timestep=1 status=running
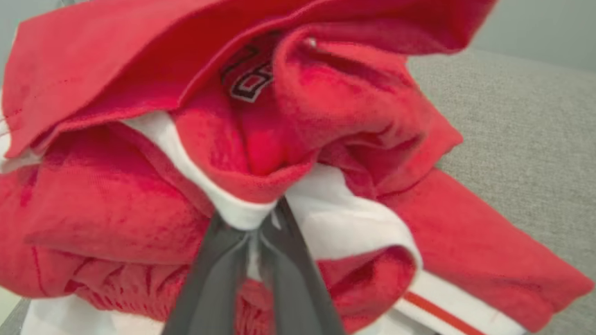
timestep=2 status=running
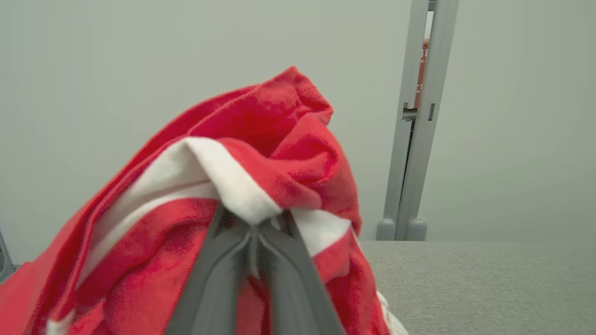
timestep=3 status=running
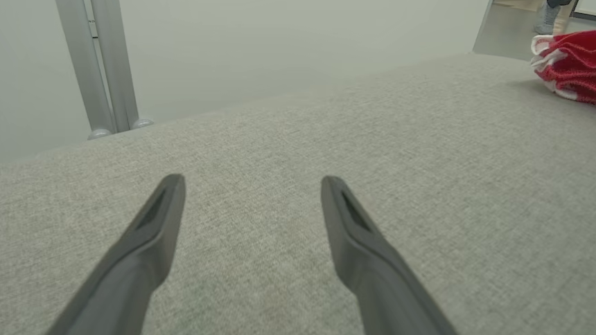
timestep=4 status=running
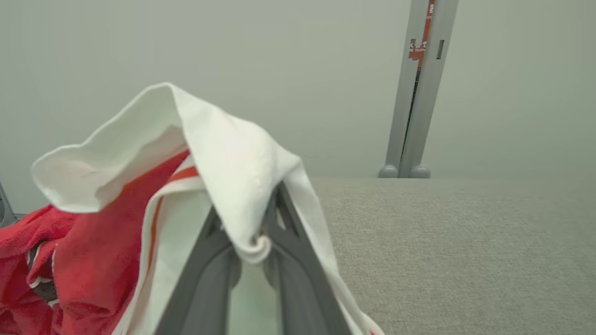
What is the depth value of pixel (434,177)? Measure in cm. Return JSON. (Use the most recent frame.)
{"estimate_cm": 78.8}
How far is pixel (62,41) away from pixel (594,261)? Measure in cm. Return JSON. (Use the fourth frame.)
{"estimate_cm": 85.5}
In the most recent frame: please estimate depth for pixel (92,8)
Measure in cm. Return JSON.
{"estimate_cm": 58.9}
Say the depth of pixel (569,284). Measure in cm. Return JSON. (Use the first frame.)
{"estimate_cm": 12.6}
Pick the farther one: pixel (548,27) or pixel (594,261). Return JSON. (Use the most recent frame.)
{"estimate": "pixel (548,27)"}
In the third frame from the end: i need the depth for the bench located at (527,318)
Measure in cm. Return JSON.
{"estimate_cm": 36.4}
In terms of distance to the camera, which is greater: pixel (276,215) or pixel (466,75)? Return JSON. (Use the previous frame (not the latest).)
{"estimate": "pixel (466,75)"}
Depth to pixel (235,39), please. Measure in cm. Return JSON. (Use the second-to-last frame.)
{"estimate_cm": 55.7}
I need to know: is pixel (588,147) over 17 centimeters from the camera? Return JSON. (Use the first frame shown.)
{"estimate": true}
